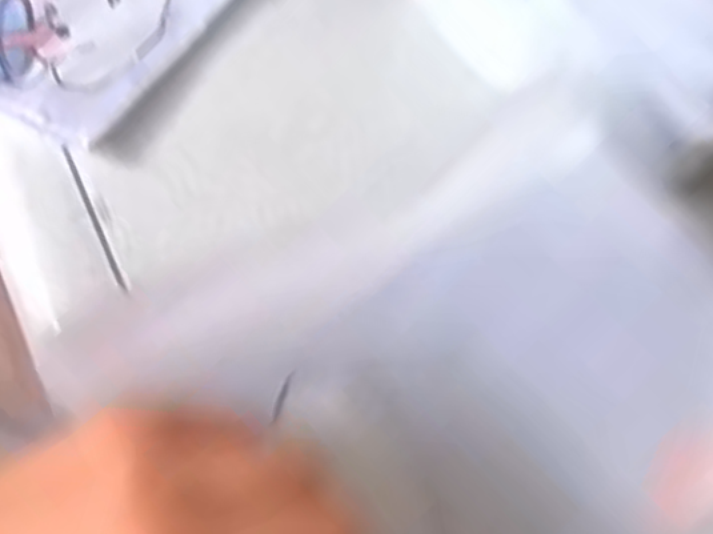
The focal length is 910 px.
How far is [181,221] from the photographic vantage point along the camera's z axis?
0.45 meters

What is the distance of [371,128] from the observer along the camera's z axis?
48.8 cm

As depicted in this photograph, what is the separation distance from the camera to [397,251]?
0.34m

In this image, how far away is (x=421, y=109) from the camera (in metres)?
0.49

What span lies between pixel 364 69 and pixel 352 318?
0.21 metres

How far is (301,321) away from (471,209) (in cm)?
7.8

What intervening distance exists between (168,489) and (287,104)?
0.967 feet

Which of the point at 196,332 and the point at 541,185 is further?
the point at 541,185

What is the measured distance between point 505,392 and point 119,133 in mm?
244

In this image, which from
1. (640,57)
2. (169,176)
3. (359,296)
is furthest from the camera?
(169,176)

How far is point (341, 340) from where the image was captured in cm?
32.1

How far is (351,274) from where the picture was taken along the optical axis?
1.095ft

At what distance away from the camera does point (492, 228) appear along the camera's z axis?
0.34 meters

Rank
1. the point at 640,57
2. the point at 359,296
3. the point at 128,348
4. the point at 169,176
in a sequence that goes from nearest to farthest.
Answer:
1. the point at 128,348
2. the point at 359,296
3. the point at 640,57
4. the point at 169,176

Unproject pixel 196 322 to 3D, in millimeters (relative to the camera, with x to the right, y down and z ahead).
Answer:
(-55, 19, 310)

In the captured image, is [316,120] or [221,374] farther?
[316,120]

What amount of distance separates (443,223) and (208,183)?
0.524ft

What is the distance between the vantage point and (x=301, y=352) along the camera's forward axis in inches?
12.45

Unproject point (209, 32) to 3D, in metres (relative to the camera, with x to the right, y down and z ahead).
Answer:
(-0.079, -0.125, 0.490)

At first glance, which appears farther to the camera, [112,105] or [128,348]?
[112,105]

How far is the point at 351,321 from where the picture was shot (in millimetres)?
325

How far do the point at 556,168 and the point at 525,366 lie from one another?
7.6cm

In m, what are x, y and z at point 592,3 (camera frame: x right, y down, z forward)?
(0.094, -0.106, 0.384)
